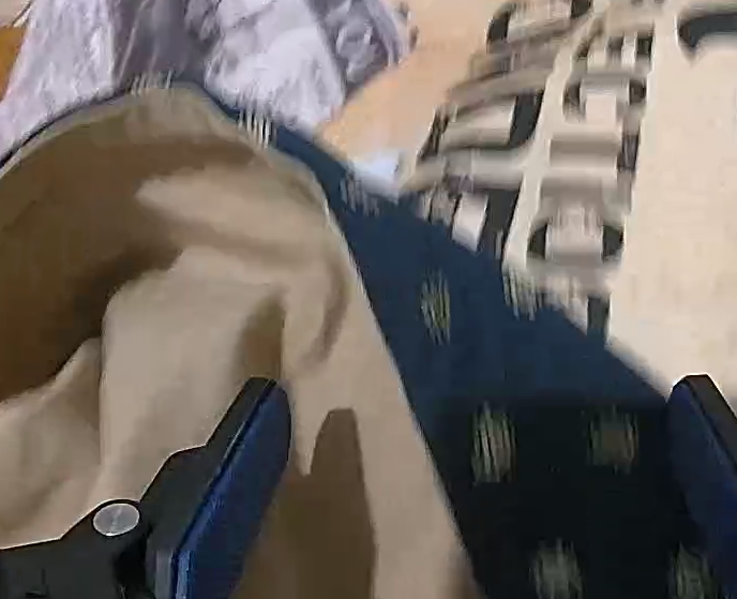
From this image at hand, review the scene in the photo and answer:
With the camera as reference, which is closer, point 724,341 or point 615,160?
point 724,341

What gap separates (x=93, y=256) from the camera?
0.504 feet

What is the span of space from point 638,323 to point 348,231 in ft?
0.203

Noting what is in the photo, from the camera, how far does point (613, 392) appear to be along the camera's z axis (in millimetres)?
114

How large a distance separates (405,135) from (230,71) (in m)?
0.116

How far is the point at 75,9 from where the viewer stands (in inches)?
12.70

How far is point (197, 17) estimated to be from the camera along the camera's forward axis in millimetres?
284

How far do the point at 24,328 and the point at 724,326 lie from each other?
0.162 meters

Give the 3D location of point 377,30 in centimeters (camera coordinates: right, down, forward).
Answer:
(0.2, -11.2, 26.2)

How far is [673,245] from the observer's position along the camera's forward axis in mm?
131

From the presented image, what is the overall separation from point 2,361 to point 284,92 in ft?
0.552

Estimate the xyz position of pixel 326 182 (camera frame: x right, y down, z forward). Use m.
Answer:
(-0.009, -0.023, 0.130)

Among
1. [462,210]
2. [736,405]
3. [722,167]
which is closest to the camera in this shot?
[736,405]

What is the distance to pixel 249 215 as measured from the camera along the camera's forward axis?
0.462 ft

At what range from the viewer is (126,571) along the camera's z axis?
0.244 ft

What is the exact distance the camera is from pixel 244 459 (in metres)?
0.096

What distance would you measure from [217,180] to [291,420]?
0.054 meters

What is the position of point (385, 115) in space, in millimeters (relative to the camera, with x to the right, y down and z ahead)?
(5, -63, 222)

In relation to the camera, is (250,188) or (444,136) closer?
(250,188)

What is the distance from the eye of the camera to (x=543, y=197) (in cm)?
15.3

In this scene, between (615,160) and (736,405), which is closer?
(736,405)

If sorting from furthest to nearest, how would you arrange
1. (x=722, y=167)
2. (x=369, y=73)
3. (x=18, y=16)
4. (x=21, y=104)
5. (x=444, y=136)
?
1. (x=18, y=16)
2. (x=21, y=104)
3. (x=369, y=73)
4. (x=444, y=136)
5. (x=722, y=167)

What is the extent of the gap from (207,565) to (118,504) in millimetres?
15
